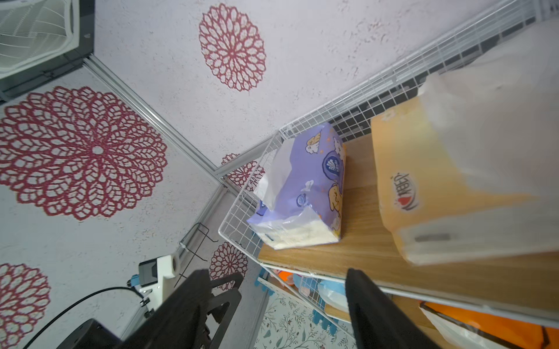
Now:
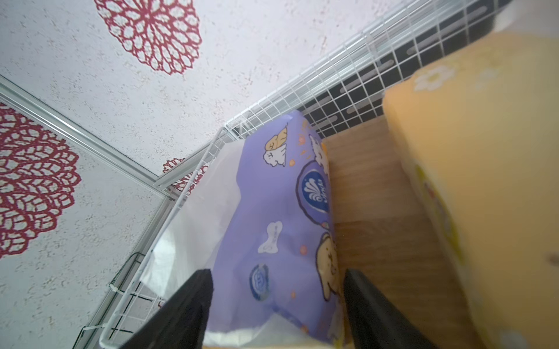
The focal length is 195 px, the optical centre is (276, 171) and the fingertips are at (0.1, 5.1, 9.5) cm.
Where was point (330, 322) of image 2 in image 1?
[333, 221]
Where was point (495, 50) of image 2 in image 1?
[409, 106]
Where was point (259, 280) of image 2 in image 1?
[301, 199]
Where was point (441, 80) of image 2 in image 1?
[390, 117]
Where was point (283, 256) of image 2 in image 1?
[313, 192]
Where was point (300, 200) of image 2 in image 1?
[324, 169]
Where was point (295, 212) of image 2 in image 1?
[320, 174]
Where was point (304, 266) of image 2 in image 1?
[322, 195]
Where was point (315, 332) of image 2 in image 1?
[324, 220]
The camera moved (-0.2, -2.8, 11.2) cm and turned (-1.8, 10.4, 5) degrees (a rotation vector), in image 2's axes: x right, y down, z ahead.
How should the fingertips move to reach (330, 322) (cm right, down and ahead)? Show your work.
Same point in image 1: (333, 221)
Lens distortion: small
Without the rotation = (333, 221) rotated by (1.8, -10.4, -5) degrees = (300, 209)
Disparity in y = 209 − 322 = -113 px
Pixels from centre = 209 − 171 = 38 px
Depth = (focal length × move down − pixels from centre × move ahead) / disparity = (195 × (-2.8) − 38 × 11.2) / (-113) = (-546 − 425.6) / (-113) = -971.6 / (-113) = 8.6 cm
Right of the camera ≈ 2.4 cm
Down from the camera ≈ 6.2 cm
From the fingertips = (right, down, depth) − fingertips = (2.4, 6.2, 8.6) − (0.1, 5.1, 9.5) = (2.3, 1.1, -0.9) cm
Would closing now pinch that exact spot? maybe
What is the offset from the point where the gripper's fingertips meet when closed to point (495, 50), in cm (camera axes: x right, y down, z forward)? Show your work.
Same point in image 1: (409, 106)
Lens distortion: small
Without the rotation = (409, 106) rotated by (1.8, -10.4, -5) degrees = (358, 97)
Disparity in x = 358 − 495 = -137 px
Pixels from centre = 358 − 276 = 82 px
Depth = (focal length × move right − pixels from centre × move ahead) / disparity = (195 × (-0.2) − 82 × 11.2) / (-137) = (-39 − 918.4) / (-137) = -957.4 / (-137) = 7.0 cm
Right of the camera ≈ 7.8 cm
Down from the camera ≈ -4.0 cm
From the fingertips = (right, down, depth) − fingertips = (7.8, -4.0, 7.0) − (0.1, 5.1, 9.5) = (7.7, -9.1, -2.5) cm
Would closing now pinch that exact spot? no
